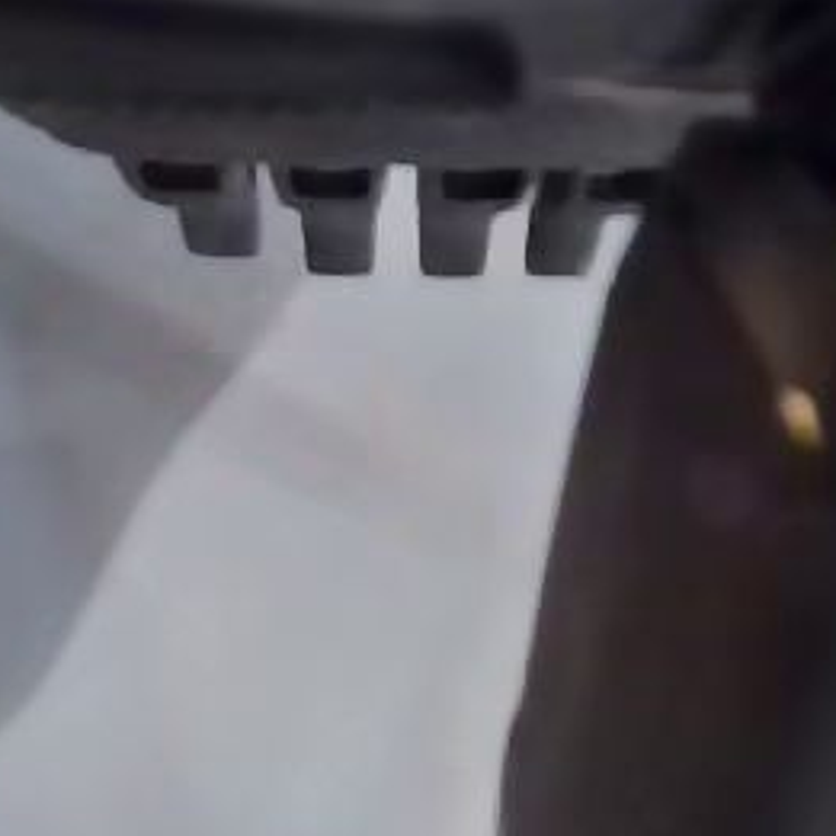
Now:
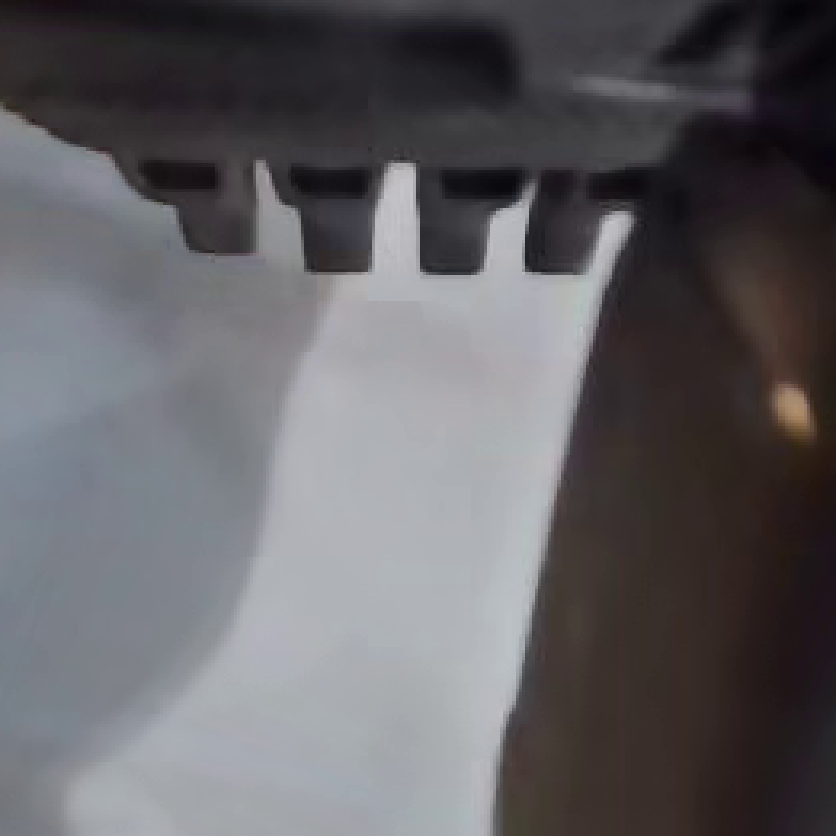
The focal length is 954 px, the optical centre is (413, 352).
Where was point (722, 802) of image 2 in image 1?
on the gripper
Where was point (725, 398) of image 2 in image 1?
on the gripper
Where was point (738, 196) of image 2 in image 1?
on the gripper
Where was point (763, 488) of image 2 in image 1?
on the gripper
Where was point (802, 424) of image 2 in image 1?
on the gripper
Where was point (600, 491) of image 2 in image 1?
on the gripper
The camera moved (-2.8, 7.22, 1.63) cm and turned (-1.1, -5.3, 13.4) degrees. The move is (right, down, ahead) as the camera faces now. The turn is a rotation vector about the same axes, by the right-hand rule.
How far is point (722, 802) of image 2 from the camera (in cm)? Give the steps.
Match in image 1: it moves with the camera, so can't triangulate
Estimated depth ≈ 5.0 cm
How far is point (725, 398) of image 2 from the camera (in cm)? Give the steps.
Match in image 1: it moves with the camera, so can't triangulate
Estimated depth ≈ 4.8 cm
